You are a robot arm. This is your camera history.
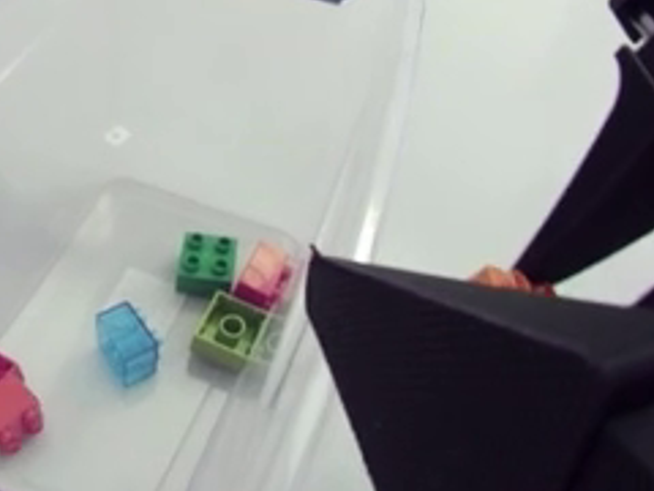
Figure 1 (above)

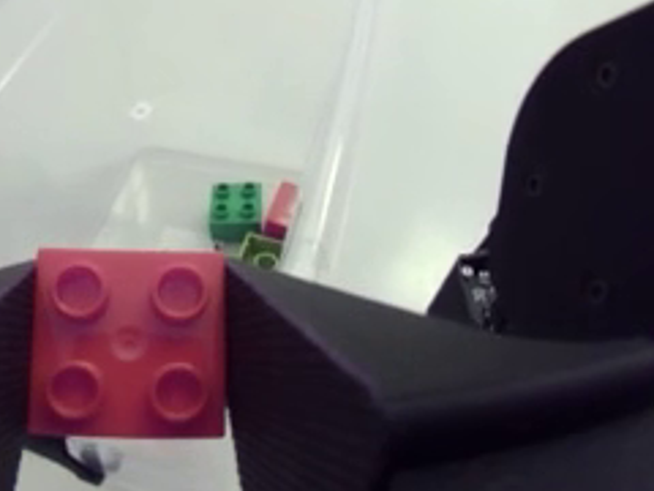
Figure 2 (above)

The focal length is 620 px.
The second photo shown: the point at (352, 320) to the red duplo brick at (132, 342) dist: 4.1 cm
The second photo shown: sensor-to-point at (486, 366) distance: 5.8 cm
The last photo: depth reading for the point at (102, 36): 34.4 cm
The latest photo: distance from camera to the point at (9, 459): 7.8 cm
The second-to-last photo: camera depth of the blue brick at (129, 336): 30.0 cm
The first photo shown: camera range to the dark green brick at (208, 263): 34.9 cm
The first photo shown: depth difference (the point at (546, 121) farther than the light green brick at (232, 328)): 21.0 cm
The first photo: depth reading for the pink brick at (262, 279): 33.6 cm
